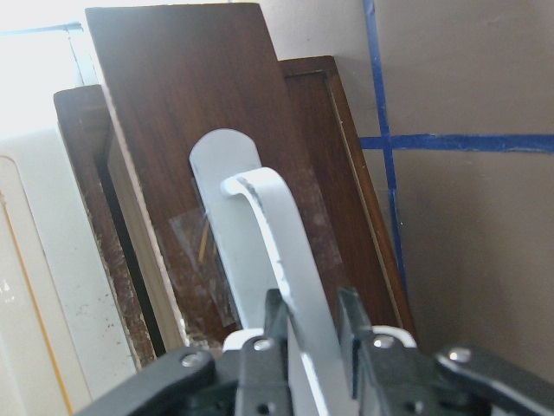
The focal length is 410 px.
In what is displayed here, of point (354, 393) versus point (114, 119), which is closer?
point (354, 393)

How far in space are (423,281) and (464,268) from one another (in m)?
0.044

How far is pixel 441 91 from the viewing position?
0.239 metres

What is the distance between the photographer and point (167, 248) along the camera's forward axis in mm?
156

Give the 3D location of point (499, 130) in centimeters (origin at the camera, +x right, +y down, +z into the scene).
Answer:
(11.4, -4.0, 21.4)

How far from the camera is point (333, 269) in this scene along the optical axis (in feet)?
0.611

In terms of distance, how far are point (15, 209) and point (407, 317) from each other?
283 mm

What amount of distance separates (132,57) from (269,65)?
0.056 m

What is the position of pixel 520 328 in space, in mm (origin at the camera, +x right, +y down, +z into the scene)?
(141, 73, 241)

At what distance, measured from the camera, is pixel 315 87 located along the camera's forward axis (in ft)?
1.020

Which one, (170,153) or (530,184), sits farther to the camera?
(530,184)

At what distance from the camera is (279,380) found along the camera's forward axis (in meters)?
0.087

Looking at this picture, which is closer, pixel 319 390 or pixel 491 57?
pixel 319 390

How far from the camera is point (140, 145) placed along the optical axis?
0.154 m

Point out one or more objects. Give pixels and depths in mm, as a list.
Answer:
- white bar [269,235]: 138 mm

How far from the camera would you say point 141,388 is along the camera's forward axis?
9.2 centimetres

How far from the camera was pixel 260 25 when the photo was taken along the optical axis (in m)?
0.176

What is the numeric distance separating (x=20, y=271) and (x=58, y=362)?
58 millimetres
